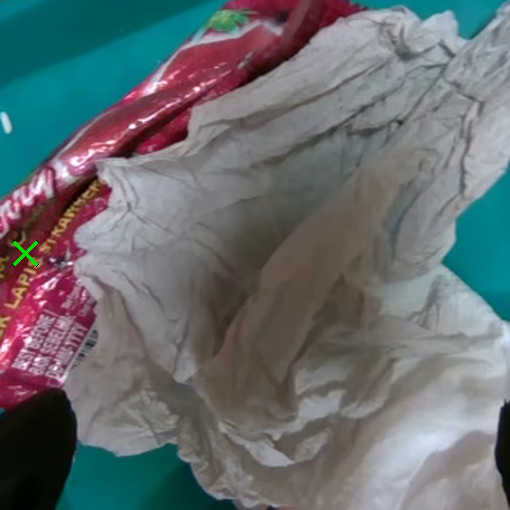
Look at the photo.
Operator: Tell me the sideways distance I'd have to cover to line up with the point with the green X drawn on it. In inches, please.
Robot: Left: 2.4 inches.
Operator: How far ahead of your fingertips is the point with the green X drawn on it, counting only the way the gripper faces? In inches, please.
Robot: 1.4 inches.
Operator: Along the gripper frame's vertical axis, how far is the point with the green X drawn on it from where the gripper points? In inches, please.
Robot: Up: 0.6 inches.
